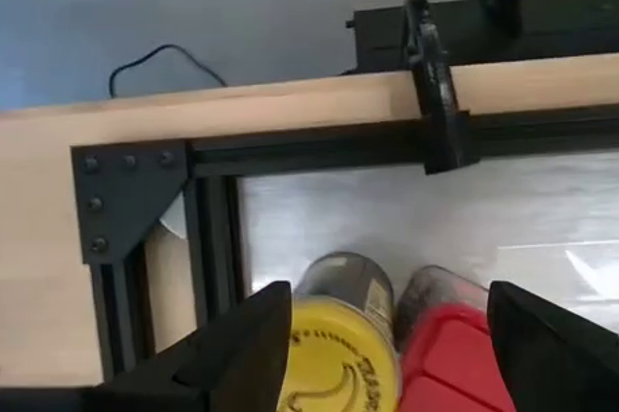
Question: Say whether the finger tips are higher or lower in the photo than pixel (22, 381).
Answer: higher

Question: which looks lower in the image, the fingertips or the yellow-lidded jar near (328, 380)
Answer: the yellow-lidded jar near (328, 380)

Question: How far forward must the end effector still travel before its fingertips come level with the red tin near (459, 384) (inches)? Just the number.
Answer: 1.0

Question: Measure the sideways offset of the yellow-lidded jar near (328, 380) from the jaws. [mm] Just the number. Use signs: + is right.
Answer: -18

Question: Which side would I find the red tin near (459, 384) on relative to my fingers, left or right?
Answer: right

